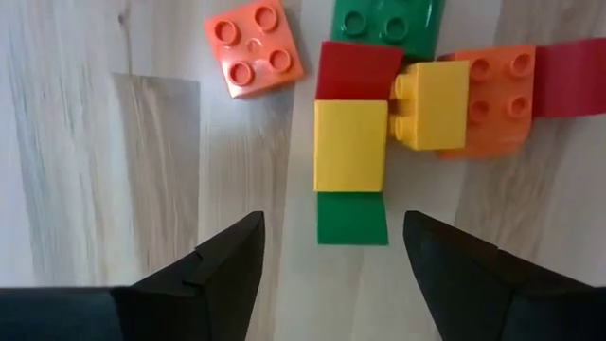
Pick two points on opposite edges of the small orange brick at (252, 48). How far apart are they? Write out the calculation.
Real size ≈ 3.0 cm
Endpoints: (218, 61), (291, 35)
Size in the image = √((291 - 218)² + (61 - 35)²) = 77 px
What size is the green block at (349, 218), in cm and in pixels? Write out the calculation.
Real size ≈ 3.0 cm
Endpoints: (317, 218), (385, 218)
Size in the image = 385 - 317 = 68 px
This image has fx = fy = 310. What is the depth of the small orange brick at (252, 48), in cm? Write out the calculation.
Distance from the camera = focal length · real size / size in the image = 310 · 3.0 / 77 = 12.1 cm
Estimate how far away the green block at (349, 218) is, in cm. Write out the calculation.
Distance from the camera = focal length · real size / size in the image = 310 · 3.0 / 68 = 13.7 cm
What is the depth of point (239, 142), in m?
0.148
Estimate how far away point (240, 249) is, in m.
0.077
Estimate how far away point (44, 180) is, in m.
0.152
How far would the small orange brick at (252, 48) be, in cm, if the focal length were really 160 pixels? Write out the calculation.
Distance from the camera = focal length · real size / size in the image = 160 · 3.0 / 77 = 6.2 cm
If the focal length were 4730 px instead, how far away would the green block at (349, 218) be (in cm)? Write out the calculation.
Distance from the camera = focal length · real size / size in the image = 4730 · 3.0 / 68 = 208.7 cm
